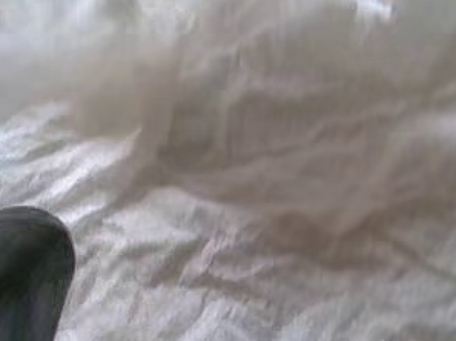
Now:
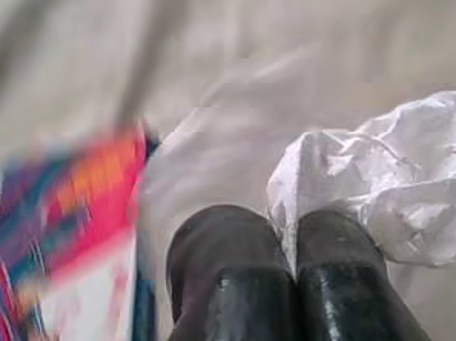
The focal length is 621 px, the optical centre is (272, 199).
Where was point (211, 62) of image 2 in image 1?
out of view
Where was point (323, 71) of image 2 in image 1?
out of view
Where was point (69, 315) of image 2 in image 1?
out of view
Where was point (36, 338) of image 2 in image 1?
out of view
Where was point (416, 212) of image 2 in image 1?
out of view
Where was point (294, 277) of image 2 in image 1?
on the gripper
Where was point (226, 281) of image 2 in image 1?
on the gripper
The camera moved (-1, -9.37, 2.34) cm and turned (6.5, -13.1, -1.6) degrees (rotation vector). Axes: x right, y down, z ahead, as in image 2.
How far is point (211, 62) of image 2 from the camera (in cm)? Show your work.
Same point in image 1: out of view, so can't triangulate
Estimated depth ≈ 28.9 cm
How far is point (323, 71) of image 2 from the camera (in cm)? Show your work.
Same point in image 1: out of view, so can't triangulate
Estimated depth ≈ 26.4 cm
